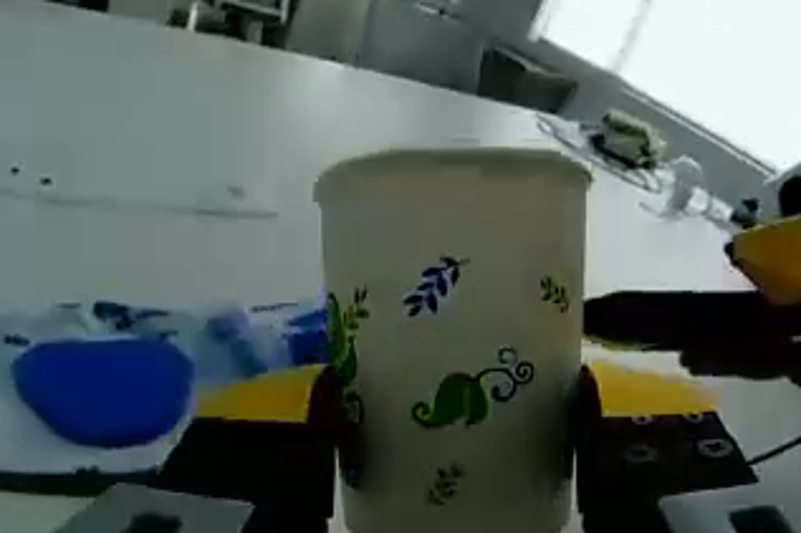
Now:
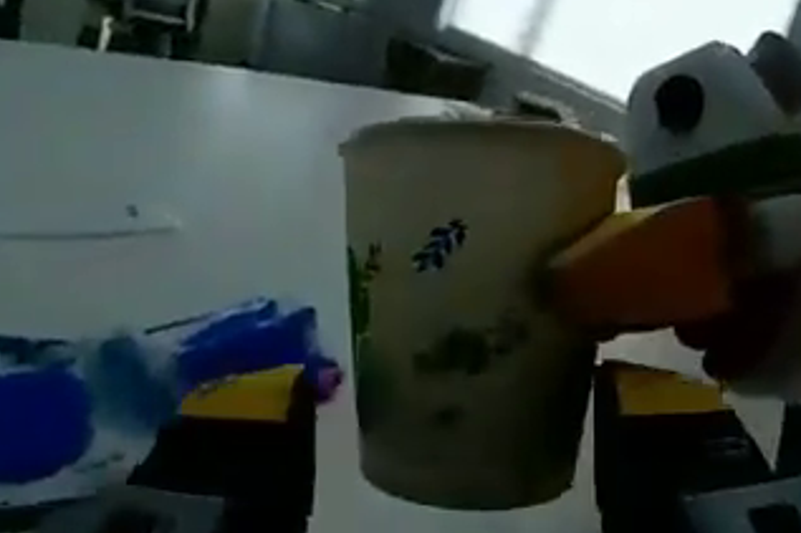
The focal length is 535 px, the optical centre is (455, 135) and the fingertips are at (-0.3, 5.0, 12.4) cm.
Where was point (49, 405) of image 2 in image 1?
[147, 374]
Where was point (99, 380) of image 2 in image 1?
[202, 354]
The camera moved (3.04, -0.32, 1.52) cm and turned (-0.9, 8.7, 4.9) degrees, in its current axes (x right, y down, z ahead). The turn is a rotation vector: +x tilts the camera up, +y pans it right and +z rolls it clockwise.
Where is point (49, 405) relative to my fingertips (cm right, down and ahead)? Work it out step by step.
Match in image 1: (147, 374)
Lens distortion: too large to triangulate
Estimated depth ≈ 21.0 cm
Right of the camera ≈ -23.4 cm
Down from the camera ≈ 15.5 cm
Offset = (right, down, depth) − fingertips = (-23.4, 15.5, 21.0) − (-0.3, 5.0, 12.4) = (-23.1, 10.5, 8.6) cm
Between the fingers? no
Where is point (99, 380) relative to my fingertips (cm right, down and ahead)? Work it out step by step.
Match in image 1: (202, 354)
Lens distortion: too large to triangulate
Estimated depth ≈ 24.7 cm
Right of the camera ≈ -21.7 cm
Down from the camera ≈ 14.9 cm
Offset = (right, down, depth) − fingertips = (-21.7, 14.9, 24.7) − (-0.3, 5.0, 12.4) = (-21.4, 9.9, 12.3) cm
Between the fingers? no
